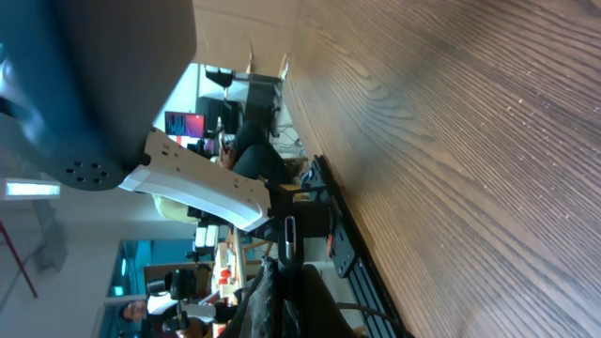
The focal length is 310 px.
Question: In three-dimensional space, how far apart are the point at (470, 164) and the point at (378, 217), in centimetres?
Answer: 16.6

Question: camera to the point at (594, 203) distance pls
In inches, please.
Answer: 8.0

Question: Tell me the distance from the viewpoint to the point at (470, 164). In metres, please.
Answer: 0.298

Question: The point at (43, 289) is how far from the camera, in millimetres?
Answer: 3352

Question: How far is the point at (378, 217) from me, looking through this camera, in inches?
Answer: 17.2

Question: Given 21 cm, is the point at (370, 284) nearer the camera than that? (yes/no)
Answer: No.

